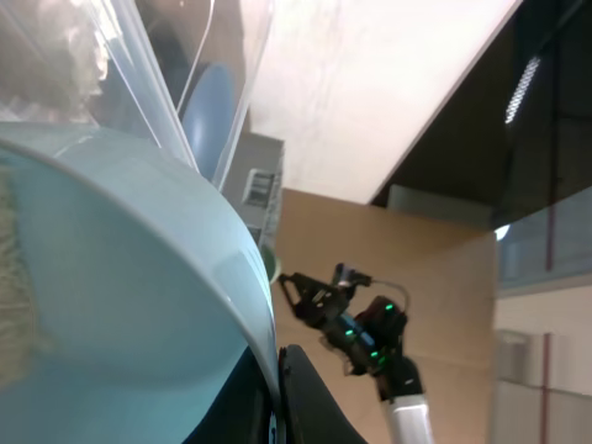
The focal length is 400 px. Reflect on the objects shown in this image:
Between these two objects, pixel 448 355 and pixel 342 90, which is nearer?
pixel 342 90

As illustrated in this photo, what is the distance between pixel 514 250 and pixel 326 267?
1183 mm

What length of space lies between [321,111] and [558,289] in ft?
4.812

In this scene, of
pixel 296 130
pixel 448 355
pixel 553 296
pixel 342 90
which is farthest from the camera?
pixel 553 296

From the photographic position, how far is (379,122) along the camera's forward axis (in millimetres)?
830

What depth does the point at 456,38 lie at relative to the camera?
59.5 centimetres

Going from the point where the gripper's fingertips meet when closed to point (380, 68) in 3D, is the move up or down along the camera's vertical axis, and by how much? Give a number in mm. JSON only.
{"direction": "up", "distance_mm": 290}

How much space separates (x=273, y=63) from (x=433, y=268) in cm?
82.3

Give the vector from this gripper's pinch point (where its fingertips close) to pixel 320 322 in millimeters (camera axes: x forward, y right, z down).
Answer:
(548, 45, 126)

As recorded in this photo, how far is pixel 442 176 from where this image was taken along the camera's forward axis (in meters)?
1.312

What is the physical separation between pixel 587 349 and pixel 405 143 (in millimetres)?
1313

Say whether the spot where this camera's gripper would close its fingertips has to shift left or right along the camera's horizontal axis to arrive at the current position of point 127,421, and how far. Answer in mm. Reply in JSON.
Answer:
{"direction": "left", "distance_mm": 52}

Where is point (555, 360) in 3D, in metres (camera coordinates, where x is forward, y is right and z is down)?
(1.724, 1.076, 0.578)

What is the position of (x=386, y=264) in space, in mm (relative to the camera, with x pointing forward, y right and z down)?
(1229, 271, 128)

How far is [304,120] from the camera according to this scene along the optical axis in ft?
2.816

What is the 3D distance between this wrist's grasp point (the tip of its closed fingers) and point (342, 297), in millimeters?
561

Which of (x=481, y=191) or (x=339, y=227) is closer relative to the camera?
(x=339, y=227)

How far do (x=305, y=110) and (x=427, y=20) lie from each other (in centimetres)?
30.7

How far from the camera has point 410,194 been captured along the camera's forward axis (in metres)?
1.350

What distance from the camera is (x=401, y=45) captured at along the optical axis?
0.621 meters

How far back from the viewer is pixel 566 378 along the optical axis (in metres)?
1.677

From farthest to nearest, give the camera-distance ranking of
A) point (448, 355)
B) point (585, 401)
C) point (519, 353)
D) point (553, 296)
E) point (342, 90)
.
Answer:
point (519, 353)
point (553, 296)
point (585, 401)
point (448, 355)
point (342, 90)

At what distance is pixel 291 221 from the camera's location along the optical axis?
4.043 ft

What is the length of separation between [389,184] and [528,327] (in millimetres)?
1161

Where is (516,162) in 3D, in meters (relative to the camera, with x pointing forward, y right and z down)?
(1.391, 0.737, -0.201)

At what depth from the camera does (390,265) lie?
1229mm
